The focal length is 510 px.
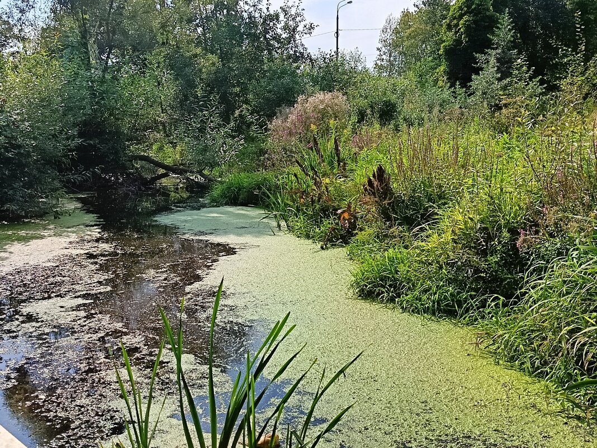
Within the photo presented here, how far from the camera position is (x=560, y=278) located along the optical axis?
226 centimetres

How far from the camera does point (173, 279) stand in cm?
385

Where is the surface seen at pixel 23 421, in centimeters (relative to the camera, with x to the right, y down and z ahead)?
(-109, 78, 202)

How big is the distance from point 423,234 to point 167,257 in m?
2.24

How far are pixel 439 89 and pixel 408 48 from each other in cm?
1465

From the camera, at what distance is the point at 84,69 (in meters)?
8.62

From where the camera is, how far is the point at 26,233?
17.8ft

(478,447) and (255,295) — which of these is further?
(255,295)

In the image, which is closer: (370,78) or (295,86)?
(295,86)

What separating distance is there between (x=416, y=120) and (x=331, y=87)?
3953mm

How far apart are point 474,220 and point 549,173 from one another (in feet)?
1.56

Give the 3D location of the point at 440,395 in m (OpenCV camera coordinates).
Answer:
(0.58, 0.70, 2.07)

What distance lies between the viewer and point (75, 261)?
4332 mm

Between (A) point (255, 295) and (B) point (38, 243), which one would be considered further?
(B) point (38, 243)

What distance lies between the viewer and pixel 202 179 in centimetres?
988

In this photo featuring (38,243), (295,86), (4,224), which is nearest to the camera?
(38,243)

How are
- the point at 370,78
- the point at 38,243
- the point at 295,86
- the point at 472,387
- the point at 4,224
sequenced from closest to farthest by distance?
the point at 472,387 < the point at 38,243 < the point at 4,224 < the point at 295,86 < the point at 370,78

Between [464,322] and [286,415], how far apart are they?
1.30 m

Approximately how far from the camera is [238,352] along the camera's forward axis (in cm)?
259

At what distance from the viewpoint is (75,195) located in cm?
867

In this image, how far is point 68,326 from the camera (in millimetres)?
2955

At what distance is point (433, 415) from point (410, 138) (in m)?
2.91

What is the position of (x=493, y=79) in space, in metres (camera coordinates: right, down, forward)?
(4.05, -3.00, 10.59)
